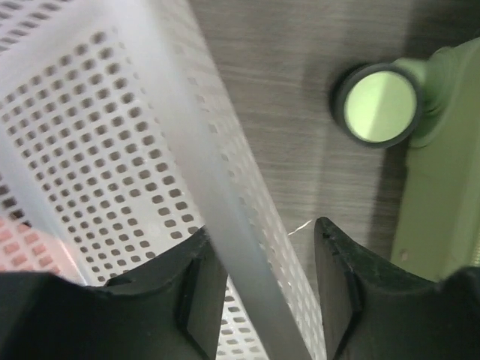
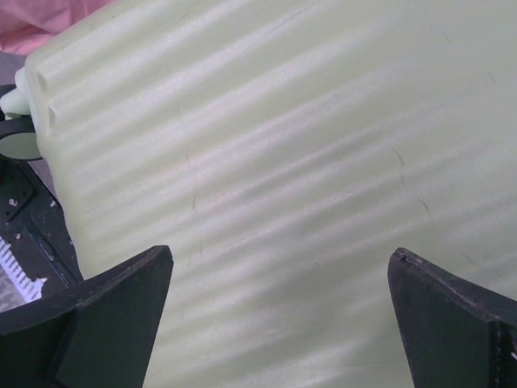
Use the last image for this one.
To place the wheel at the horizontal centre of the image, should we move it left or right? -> right
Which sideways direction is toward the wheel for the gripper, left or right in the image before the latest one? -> right
